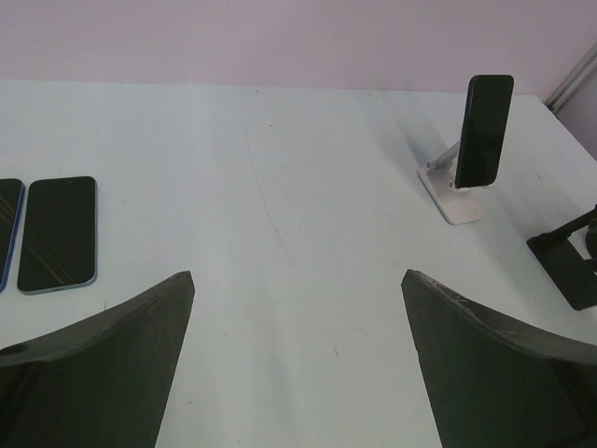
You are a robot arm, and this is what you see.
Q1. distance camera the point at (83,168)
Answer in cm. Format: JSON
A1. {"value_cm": 45.7}

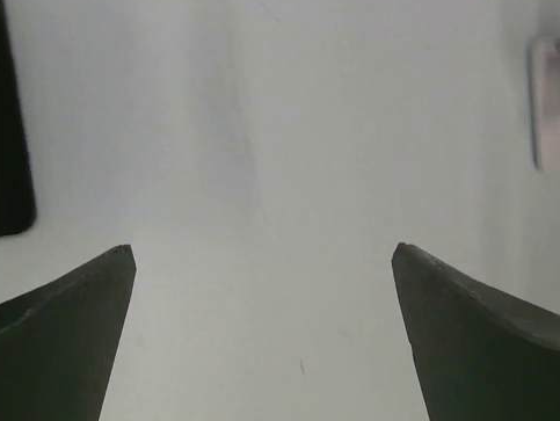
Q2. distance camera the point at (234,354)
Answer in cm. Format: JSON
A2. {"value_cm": 31.0}

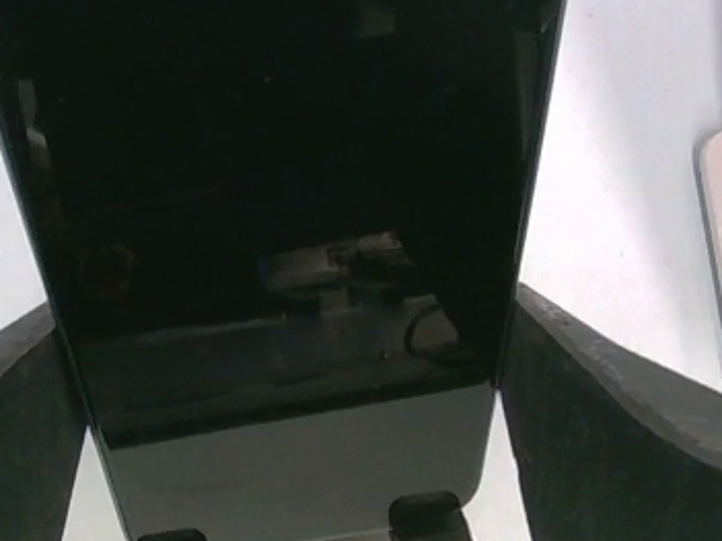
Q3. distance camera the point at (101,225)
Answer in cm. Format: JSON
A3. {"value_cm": 10.3}

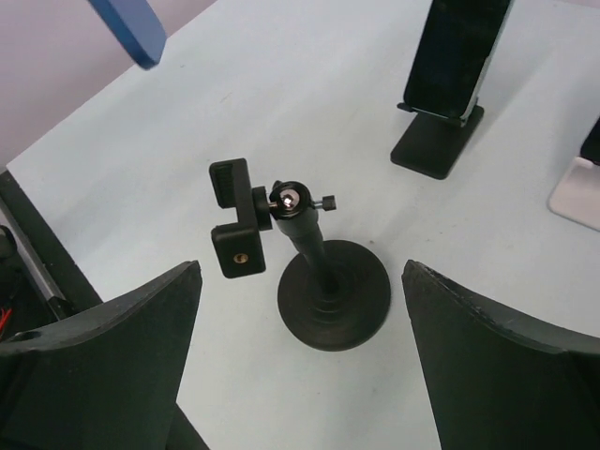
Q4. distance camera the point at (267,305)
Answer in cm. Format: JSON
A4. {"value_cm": 38.2}

